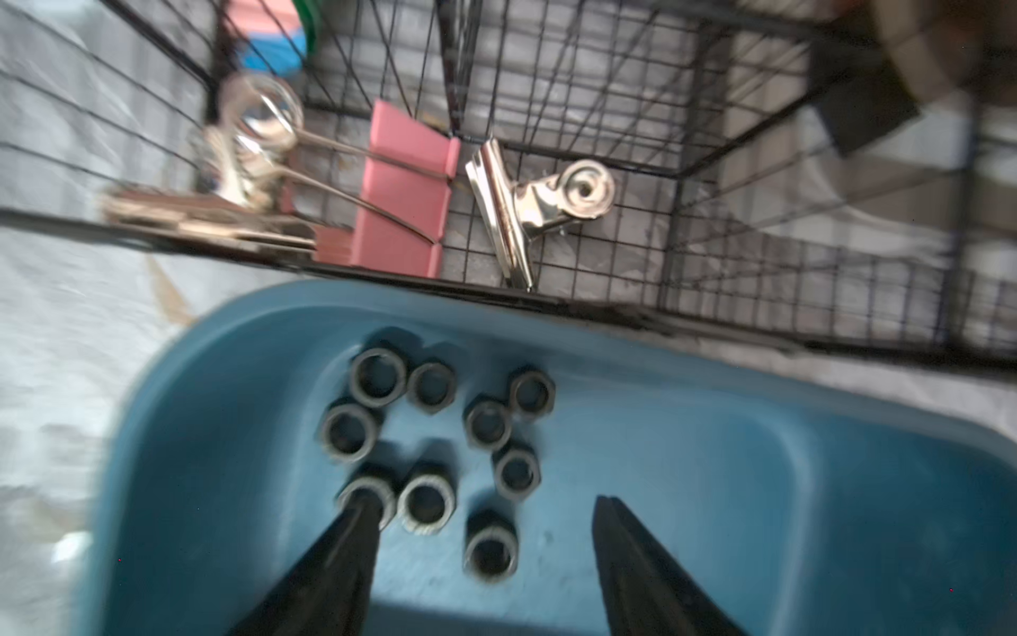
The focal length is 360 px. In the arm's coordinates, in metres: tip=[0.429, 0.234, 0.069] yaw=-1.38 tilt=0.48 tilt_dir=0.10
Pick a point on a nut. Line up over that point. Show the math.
Nut: pixel (351, 427)
Where the gripper would land: (486, 457)
Offset right in the picture ~ -0.052 m
Offset up in the picture ~ 0.010 m
Picture right, in the arm's axes = (cos(yaw), sin(yaw)) = (cos(-1.38), sin(-1.38)) = (0.190, -0.982)
Picture up, in the arm's axes = (-sin(yaw), cos(yaw)) = (0.982, 0.190)
Move = offset right * picture right + offset up * picture up = -0.052 * (0.190, -0.982) + 0.010 * (0.982, 0.190) = (0.000, 0.053) m
Target = tip + move = (0.429, 0.234) + (0.000, 0.053) = (0.429, 0.287) m
Distance to move = sqrt(0.000**2 + 0.053**2) = 0.053 m
Lined up before the move (within 0.02 m)? 0.053 >= 0.02, so no
